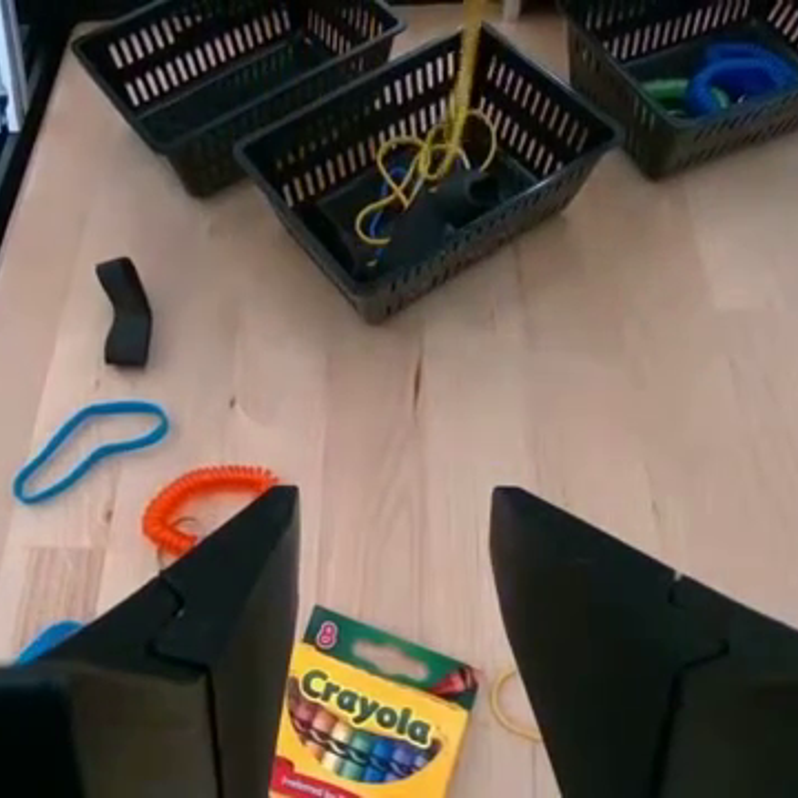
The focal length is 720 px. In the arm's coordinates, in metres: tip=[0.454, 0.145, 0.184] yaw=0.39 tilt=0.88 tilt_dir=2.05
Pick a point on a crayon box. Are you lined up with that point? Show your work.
Crayon box: at (371, 721)
Where the gripper would land if lowered straight down: (415, 689)
Gap right in the picture ≈ -0.017 m
Gap up in the picture ≈ -0.010 m
Picture right, in the arm's axes = (cos(yaw), sin(yaw)) = (cos(0.39), sin(0.39)) = (0.925, 0.380)
Picture up, in the arm's axes = (-sin(yaw), cos(yaw)) = (-0.380, 0.925)
Move = gap right × picture right + gap up × picture up = -0.017 × (0.925, 0.380) + (-0.010) × (-0.380, 0.925) = (-0.012, -0.016) m
Goal = tip + move = (0.454, 0.145) + (-0.012, -0.016) = (0.442, 0.129) m
Length of the move = √((-0.012)² + (-0.016)²) = 0.02000 m
Lined up (within 0.02 m)? 0.02000 ≥ 0.02, so no
